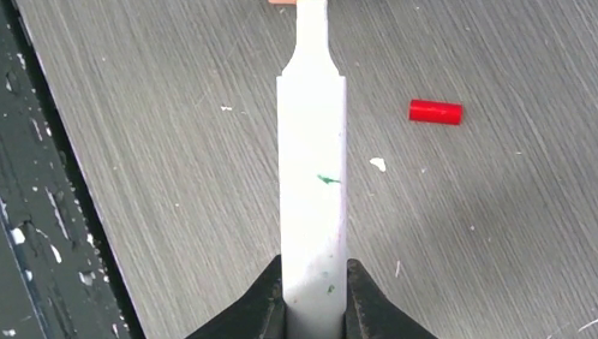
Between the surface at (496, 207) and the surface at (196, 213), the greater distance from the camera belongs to the surface at (196, 213).
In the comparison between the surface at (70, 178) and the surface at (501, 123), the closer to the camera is the surface at (501, 123).
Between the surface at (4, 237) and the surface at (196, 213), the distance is 14.9 cm.
